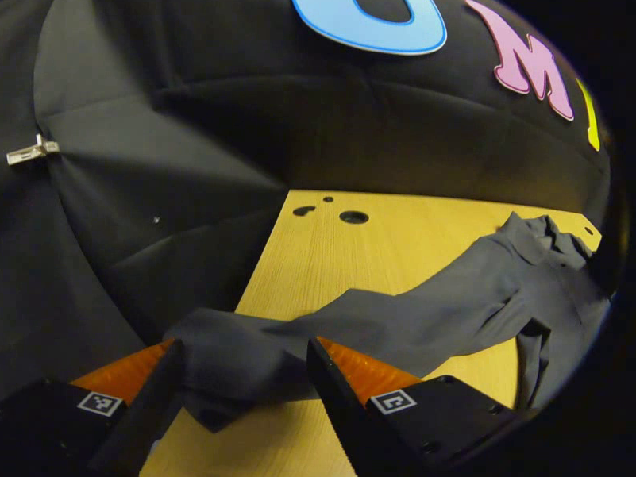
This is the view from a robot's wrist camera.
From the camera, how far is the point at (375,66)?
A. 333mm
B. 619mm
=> A. 333mm
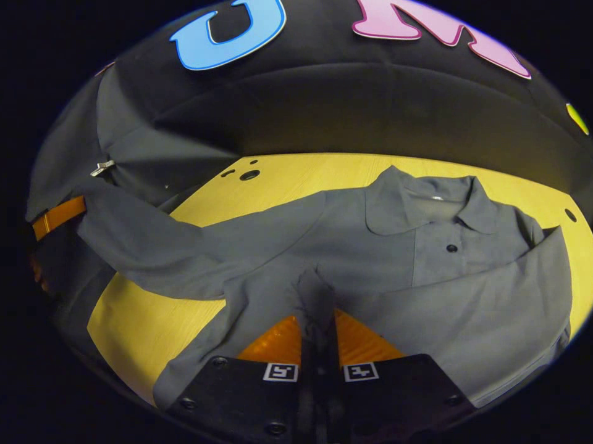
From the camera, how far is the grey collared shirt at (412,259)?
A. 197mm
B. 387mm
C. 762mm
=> A. 197mm
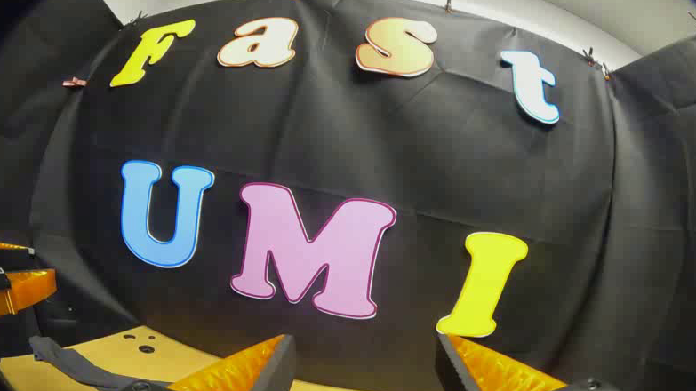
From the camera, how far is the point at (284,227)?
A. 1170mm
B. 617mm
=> B. 617mm
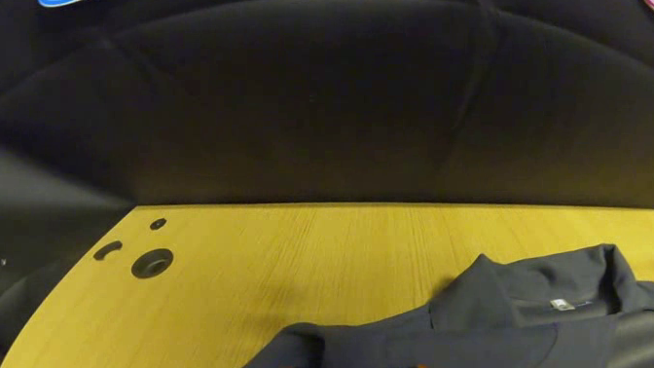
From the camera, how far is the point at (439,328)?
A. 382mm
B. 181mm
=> B. 181mm
